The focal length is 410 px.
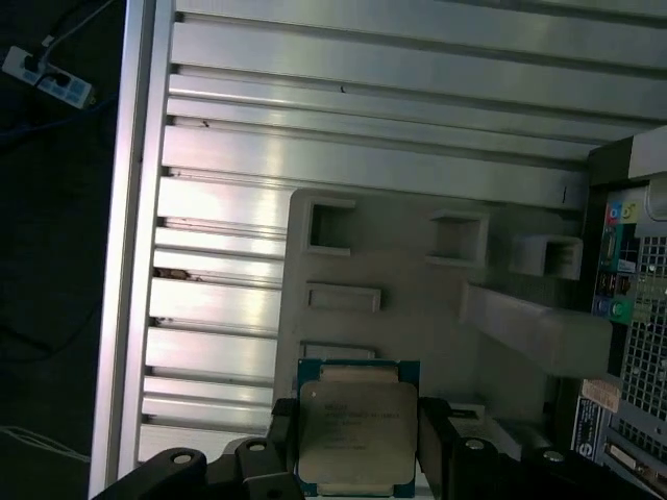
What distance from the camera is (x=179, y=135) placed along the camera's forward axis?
1.051 feet

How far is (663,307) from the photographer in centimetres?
25.2

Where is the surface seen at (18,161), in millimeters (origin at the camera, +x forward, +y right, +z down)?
(1114, -856, -257)

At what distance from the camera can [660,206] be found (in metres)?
0.26

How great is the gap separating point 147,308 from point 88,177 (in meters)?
0.98

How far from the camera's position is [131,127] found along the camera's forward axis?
31.7 centimetres

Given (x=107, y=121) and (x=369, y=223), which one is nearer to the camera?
(x=369, y=223)

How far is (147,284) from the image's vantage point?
0.32 meters

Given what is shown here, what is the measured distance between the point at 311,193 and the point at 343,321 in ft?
0.33

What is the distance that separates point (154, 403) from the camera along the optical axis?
0.33 meters

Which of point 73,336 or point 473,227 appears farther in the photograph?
point 73,336

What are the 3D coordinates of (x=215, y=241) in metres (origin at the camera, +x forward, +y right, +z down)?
(0.326, -0.092, -0.012)

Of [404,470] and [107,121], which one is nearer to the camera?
[404,470]

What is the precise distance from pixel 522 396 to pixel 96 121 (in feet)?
3.99

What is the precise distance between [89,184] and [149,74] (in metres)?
0.96

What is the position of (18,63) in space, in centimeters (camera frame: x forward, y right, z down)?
(108.8, -83.5, -51.4)

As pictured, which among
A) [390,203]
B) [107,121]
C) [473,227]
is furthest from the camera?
[107,121]

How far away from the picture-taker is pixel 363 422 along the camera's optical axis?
0.485ft

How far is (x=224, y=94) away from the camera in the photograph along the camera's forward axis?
320mm

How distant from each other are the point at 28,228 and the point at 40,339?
0.31 m

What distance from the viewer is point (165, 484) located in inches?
3.64

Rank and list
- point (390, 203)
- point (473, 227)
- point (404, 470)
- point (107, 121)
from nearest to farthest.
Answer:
1. point (404, 470)
2. point (473, 227)
3. point (390, 203)
4. point (107, 121)

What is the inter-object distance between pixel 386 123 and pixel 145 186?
194mm
